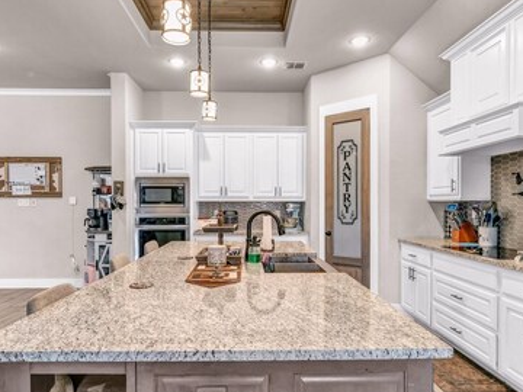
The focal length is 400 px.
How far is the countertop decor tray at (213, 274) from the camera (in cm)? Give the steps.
Edge pixels: (186, 276), (241, 277)
True span ≈ 26.1 cm
Span in the image = sqrt((241 - 186)^2 + (277 - 276)^2) = 55 px
Depth = focal length * true span / span in the image = 400 * 26.1 / 55 = 189.8 cm
